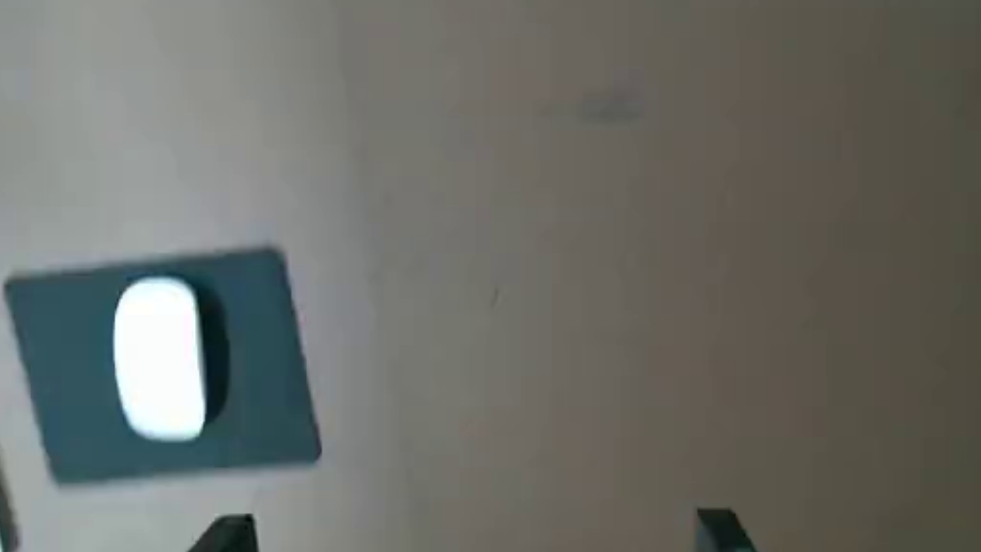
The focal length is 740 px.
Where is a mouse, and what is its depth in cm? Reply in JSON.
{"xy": [159, 353], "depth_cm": 51.0}
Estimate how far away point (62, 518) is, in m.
0.557
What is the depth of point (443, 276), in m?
0.513
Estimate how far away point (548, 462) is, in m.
0.531
